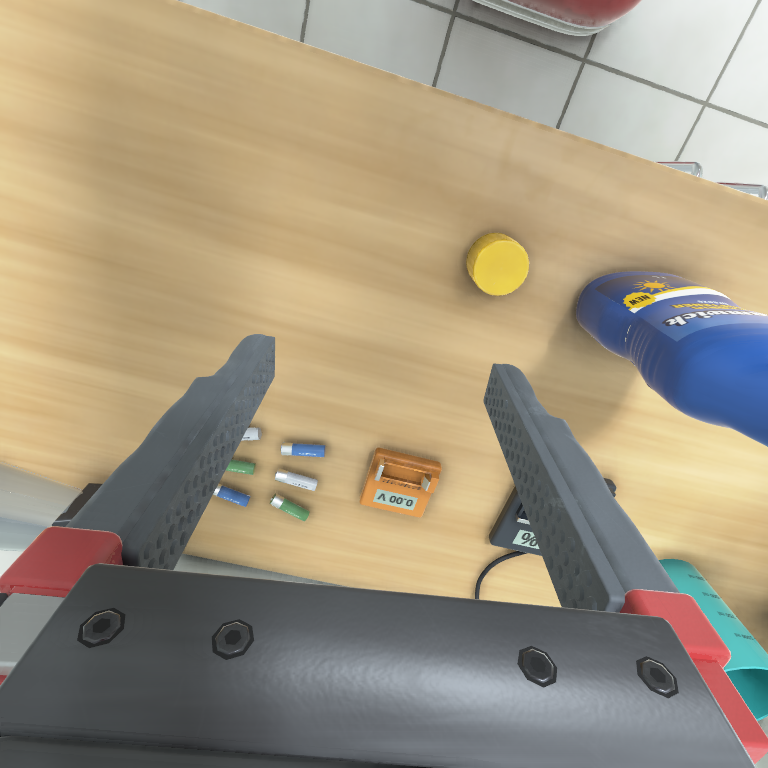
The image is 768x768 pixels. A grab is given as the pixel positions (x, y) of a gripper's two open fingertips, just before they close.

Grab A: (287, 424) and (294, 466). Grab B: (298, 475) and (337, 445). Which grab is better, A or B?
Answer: A

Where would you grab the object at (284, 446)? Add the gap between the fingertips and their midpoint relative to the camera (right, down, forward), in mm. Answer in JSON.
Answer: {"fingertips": [[303, 434], [304, 458]], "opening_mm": 34, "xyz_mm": [-92, 72, 510]}

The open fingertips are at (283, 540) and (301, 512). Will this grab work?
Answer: No

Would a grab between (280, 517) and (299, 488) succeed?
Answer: Yes

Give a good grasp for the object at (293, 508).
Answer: [[282, 515], [299, 492]]

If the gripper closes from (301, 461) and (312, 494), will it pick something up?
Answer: Yes

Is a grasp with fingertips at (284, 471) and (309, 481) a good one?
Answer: No

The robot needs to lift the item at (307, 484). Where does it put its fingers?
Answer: [[294, 489], [298, 462]]

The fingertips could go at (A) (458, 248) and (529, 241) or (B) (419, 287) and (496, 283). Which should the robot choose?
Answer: A

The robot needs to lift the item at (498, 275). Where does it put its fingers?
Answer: [[466, 288], [523, 230]]

